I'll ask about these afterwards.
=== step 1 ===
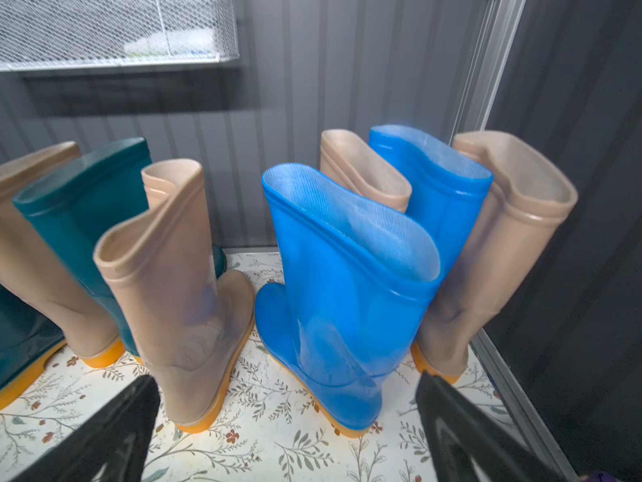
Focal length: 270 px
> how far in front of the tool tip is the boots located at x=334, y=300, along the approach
about 10.4 centimeters
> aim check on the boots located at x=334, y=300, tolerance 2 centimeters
no
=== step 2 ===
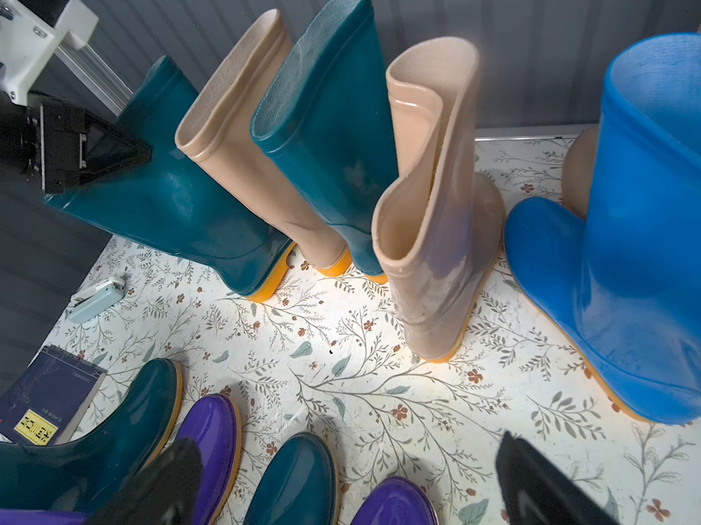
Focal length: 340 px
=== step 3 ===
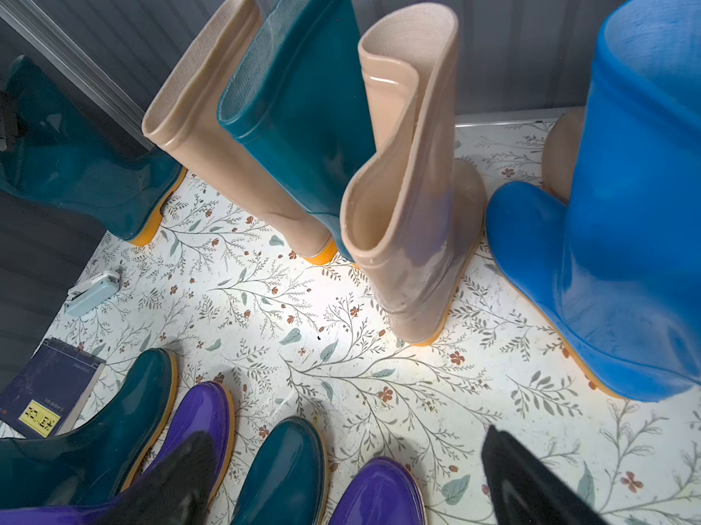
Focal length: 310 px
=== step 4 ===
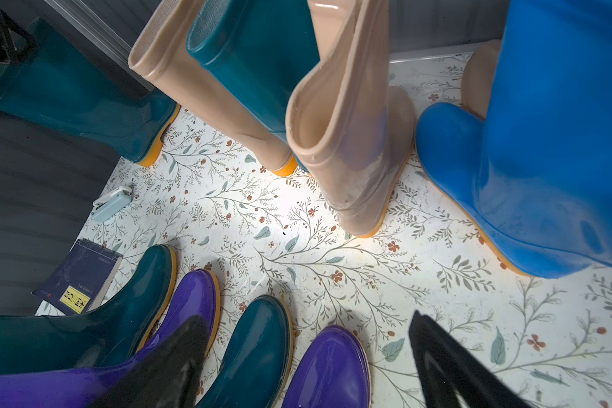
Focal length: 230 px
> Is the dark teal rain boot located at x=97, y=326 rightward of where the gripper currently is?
no
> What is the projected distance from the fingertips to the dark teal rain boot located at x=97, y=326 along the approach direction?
about 16.7 centimeters
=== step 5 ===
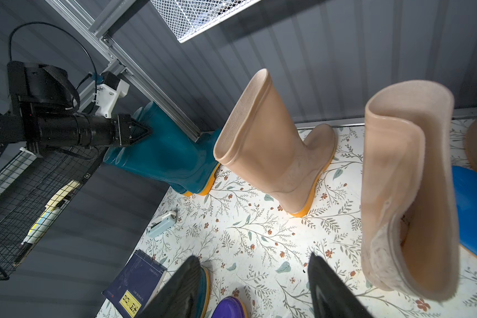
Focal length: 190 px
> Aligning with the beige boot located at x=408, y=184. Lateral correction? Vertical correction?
right: 11.1 centimeters and up: 1.1 centimeters
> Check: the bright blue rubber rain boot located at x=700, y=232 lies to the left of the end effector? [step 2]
no
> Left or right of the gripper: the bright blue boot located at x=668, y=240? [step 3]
right
